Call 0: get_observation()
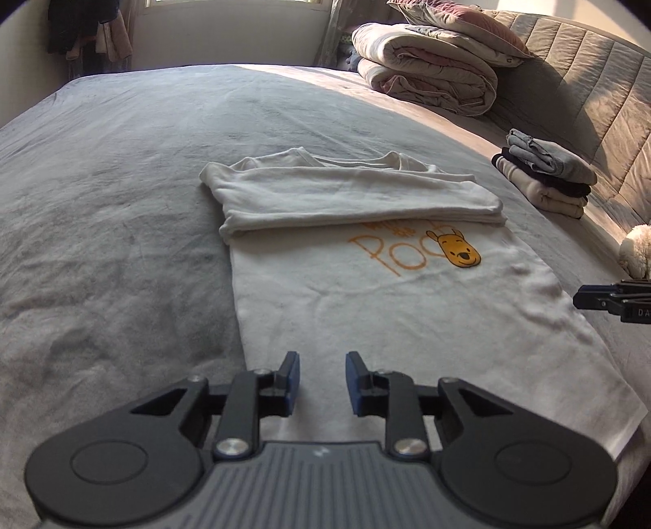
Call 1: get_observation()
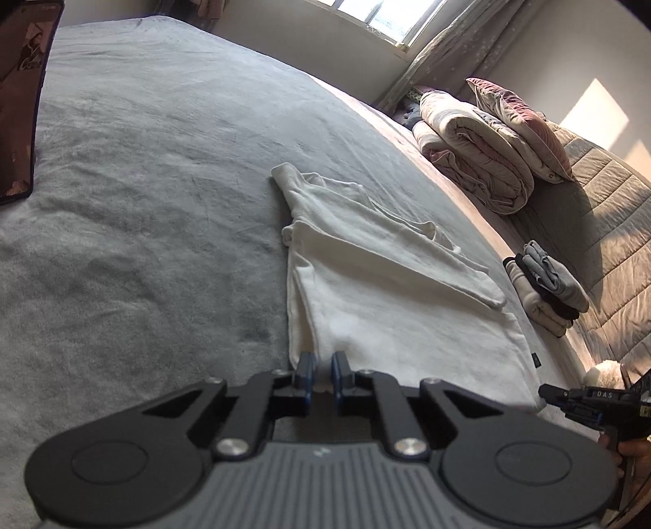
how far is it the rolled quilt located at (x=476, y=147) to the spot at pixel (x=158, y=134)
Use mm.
1088
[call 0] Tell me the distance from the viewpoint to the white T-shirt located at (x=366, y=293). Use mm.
228
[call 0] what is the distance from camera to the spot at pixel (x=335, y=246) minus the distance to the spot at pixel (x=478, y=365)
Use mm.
62
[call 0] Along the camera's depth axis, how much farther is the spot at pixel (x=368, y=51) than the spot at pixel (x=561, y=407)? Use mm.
758
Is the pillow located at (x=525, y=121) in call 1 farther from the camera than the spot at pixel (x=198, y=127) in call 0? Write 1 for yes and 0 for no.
1
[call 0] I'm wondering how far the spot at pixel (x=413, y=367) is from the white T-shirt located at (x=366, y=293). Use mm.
67
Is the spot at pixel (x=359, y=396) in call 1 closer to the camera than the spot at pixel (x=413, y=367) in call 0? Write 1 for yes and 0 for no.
1
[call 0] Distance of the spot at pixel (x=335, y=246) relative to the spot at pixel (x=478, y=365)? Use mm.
152
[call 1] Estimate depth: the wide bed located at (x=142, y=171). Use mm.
230
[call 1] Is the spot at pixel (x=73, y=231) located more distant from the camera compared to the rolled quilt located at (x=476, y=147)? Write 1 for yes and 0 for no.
0
